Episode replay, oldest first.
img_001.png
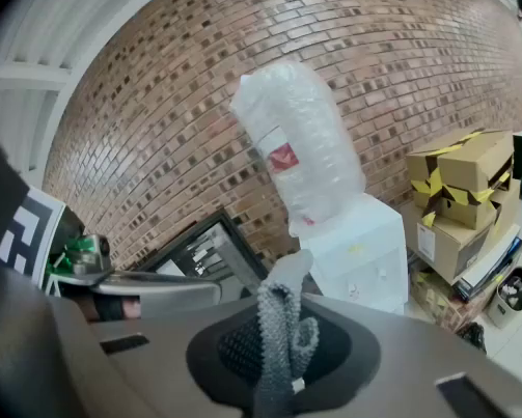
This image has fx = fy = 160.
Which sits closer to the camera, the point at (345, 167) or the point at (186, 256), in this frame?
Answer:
The point at (345, 167).
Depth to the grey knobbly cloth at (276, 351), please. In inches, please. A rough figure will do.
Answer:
3 in.
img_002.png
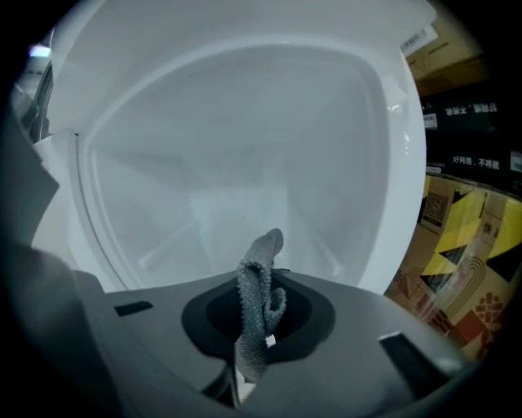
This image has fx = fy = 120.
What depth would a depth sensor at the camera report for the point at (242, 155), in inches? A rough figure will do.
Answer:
8 in.
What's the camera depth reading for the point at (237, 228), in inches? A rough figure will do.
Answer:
9 in.
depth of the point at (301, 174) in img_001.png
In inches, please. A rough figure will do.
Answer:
14 in.
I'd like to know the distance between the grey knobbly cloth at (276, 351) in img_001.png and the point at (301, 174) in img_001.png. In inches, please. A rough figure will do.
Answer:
14 in.
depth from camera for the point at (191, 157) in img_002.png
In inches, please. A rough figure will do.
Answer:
7 in.
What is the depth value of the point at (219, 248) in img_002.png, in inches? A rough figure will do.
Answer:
10 in.
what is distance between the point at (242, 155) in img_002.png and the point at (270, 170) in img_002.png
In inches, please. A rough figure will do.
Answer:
2 in.
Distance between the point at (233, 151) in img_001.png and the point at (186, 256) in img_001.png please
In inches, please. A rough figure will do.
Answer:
18 in.
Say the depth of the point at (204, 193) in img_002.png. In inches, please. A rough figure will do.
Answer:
9 in.
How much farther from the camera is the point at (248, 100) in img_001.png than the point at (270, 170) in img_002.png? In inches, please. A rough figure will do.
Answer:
5 in.
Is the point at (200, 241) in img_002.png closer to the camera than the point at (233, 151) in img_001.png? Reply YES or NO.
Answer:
YES.
